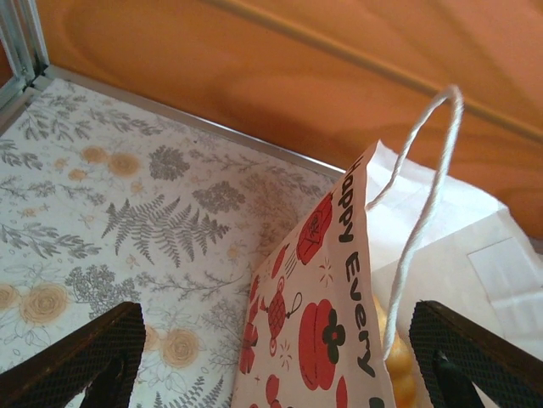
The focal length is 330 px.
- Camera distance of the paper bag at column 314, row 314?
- About 8.9 inches.
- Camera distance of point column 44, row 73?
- About 20.2 inches.
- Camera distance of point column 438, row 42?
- About 16.4 inches.
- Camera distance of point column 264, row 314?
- About 12.3 inches.
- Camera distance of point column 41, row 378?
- About 2.2 inches.
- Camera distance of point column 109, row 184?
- About 16.9 inches.
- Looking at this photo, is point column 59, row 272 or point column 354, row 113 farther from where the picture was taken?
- Point column 354, row 113.
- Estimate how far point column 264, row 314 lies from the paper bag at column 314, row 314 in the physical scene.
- About 3.8 inches.
